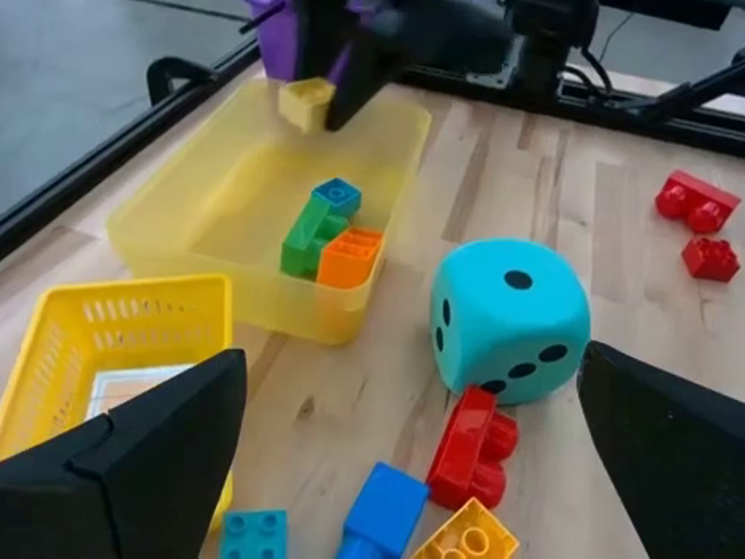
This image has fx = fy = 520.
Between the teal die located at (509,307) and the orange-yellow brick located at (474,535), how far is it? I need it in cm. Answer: I'd say 12.2 cm.
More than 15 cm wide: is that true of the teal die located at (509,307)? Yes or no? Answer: no
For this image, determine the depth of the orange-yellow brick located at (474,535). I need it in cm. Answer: Roughly 26.1 cm from the viewpoint.
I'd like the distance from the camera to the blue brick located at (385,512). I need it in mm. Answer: 256 mm from the camera.
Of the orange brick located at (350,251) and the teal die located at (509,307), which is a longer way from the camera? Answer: It would be the orange brick.
